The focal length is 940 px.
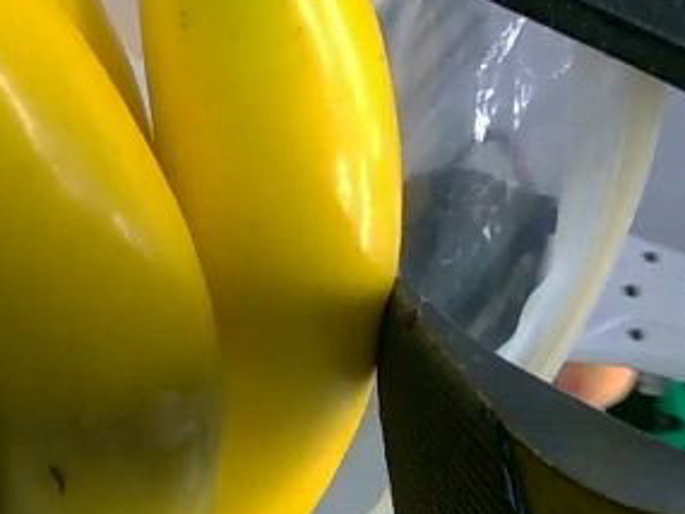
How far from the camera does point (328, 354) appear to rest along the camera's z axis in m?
0.130

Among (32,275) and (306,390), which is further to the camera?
(306,390)

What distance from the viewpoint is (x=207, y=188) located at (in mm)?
117

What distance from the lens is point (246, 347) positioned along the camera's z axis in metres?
0.126

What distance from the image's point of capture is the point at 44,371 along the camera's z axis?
0.095 meters

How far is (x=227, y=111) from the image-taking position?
11.3cm

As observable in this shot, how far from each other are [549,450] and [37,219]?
51 mm

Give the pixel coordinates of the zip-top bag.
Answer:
(496, 82)

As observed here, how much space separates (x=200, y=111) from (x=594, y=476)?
2.43 inches

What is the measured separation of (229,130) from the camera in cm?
11.4

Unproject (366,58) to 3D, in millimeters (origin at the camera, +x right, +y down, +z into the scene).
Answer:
(3, -26, 120)

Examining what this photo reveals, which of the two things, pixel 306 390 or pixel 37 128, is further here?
pixel 306 390

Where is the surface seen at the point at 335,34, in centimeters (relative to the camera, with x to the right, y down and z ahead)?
(-0.1, -2.8, 11.5)

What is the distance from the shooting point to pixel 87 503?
0.349 ft

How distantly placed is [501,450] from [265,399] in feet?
0.149

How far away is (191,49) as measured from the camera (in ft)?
0.368

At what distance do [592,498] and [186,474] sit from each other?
53mm
